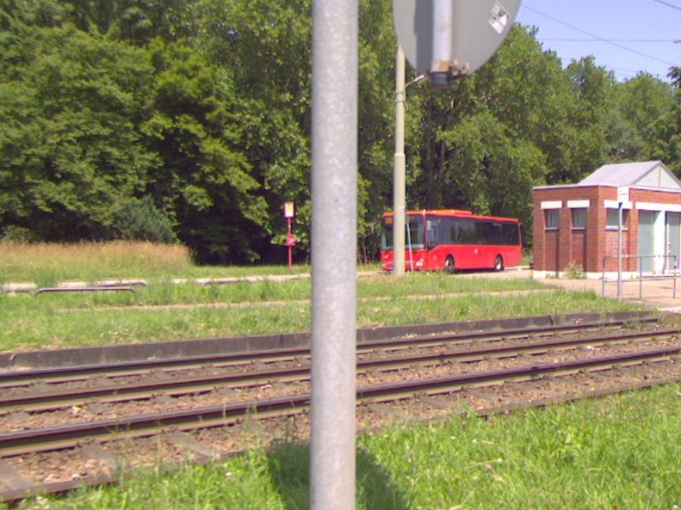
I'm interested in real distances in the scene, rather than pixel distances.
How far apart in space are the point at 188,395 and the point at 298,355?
10.2 ft

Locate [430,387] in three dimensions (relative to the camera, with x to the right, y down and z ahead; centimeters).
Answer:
(90, 127, 842)

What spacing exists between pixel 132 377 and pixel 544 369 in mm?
4576

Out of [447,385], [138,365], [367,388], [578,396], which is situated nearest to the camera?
[578,396]

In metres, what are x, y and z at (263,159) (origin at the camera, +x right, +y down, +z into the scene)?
(-4.31, -5.25, 49.48)

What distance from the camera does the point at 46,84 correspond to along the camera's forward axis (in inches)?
1709

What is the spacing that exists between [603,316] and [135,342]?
946 centimetres

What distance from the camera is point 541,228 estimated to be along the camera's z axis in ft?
104

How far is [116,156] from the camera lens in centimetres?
4517

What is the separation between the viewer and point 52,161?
40.9 meters

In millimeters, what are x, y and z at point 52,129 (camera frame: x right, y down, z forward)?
(-13802, -5825, 42401)

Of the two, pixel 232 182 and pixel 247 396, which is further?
pixel 232 182

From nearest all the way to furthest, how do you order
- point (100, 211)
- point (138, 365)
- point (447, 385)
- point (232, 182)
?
1. point (447, 385)
2. point (138, 365)
3. point (100, 211)
4. point (232, 182)

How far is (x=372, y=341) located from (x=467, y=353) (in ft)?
5.12

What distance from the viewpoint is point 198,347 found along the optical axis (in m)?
11.2

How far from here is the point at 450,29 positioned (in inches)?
98.5

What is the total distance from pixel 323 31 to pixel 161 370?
24.9 feet

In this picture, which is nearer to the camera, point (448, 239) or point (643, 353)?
point (643, 353)

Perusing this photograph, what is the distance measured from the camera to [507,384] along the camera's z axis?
8.81 m

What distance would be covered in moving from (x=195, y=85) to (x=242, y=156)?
4845 millimetres

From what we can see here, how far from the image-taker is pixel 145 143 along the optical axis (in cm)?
4568

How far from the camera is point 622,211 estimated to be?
31095mm
